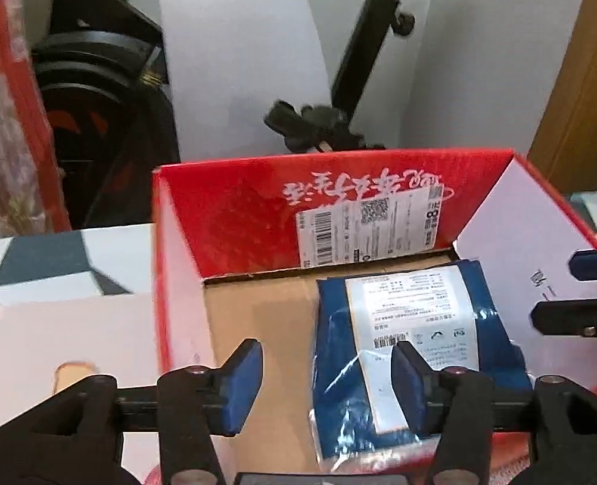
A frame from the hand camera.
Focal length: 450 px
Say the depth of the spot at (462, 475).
The depth is 5.9 cm.

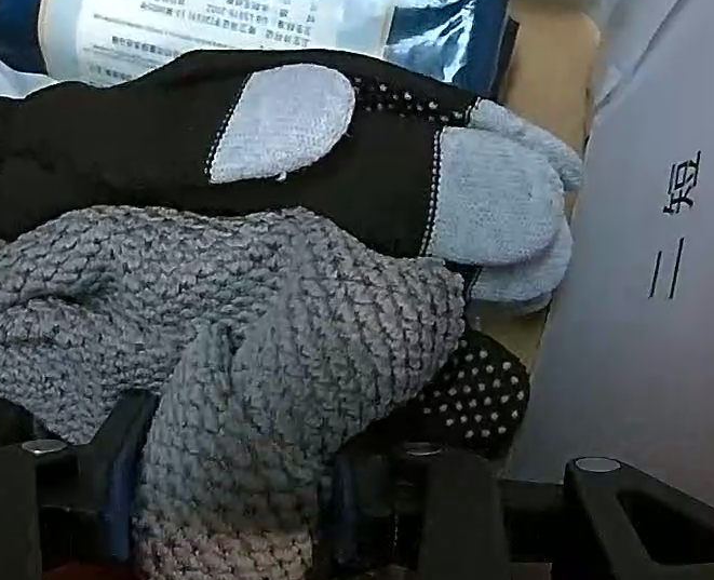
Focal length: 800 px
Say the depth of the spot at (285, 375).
The depth is 11.9 cm.

